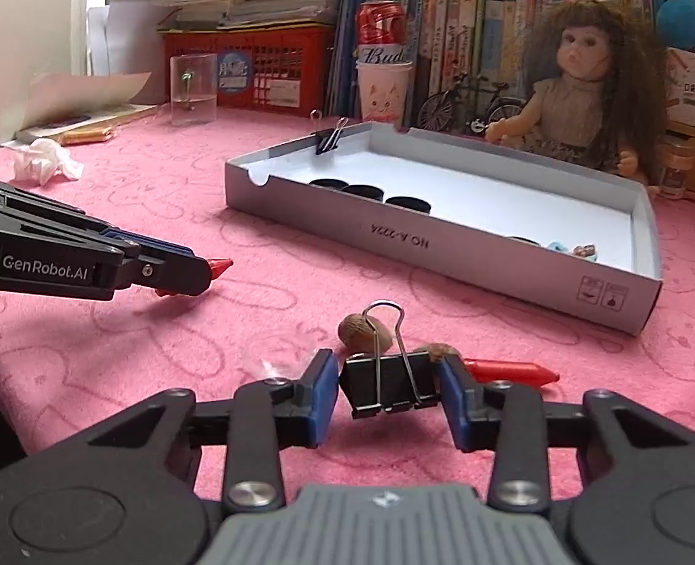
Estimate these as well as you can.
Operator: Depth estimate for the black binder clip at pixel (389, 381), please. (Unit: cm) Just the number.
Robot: 13.7
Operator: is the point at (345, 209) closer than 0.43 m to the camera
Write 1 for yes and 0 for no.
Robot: 1
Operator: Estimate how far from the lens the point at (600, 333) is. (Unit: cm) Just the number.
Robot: 22.0
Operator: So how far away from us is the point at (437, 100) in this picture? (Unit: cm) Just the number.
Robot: 61.8
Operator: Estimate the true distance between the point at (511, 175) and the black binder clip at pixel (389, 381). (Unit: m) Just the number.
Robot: 0.358
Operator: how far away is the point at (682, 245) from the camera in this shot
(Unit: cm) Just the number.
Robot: 32.8
